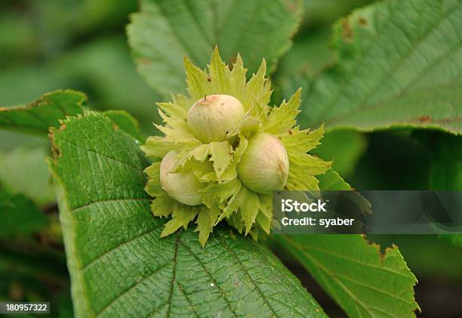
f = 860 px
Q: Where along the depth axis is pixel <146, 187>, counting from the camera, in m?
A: 0.248
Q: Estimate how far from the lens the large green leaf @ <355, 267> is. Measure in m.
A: 0.260
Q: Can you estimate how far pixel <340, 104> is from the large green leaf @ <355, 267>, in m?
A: 0.085
